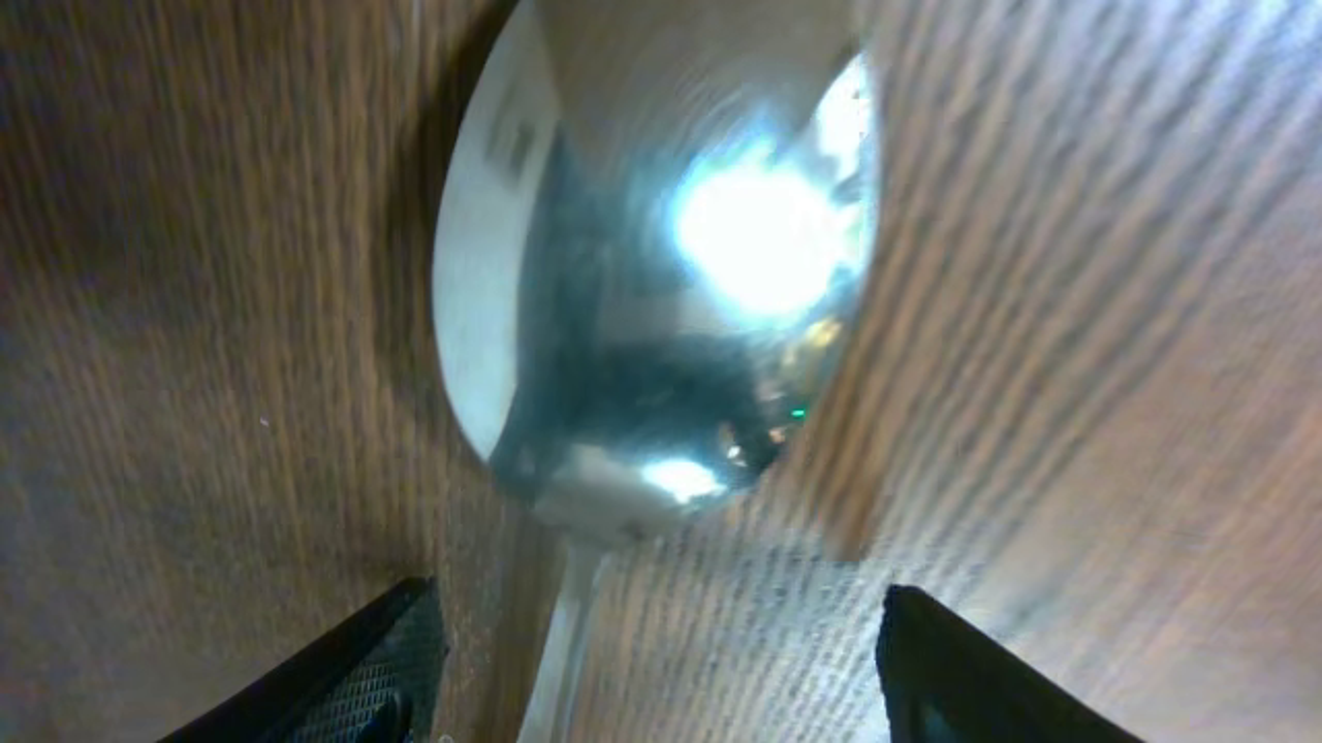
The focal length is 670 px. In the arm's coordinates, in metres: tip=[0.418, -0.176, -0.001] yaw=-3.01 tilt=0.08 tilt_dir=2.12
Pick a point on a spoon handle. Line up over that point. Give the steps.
Spoon handle: at (548, 713)
Where the gripper would land: (652, 582)
Offset right in the picture: about -0.017 m
Offset up in the picture: about -0.032 m
Picture right, in the arm's axes = (cos(yaw), sin(yaw)) = (cos(-3.01), sin(-3.01)) = (-0.991, -0.131)
Picture up, in the arm's axes = (-sin(yaw), cos(yaw)) = (0.131, -0.991)
Move = offset right * picture right + offset up * picture up = -0.017 * (-0.991, -0.131) + (-0.032) * (0.131, -0.991) = (0.013, 0.034) m
Goal = tip + move = (0.418, -0.176) + (0.013, 0.034) = (0.431, -0.142) m
Length of the move = sqrt(0.013^2 + 0.034^2) = 0.036 m
Lined up before moving (within 0.02 m)? 0.036 >= 0.02, so no
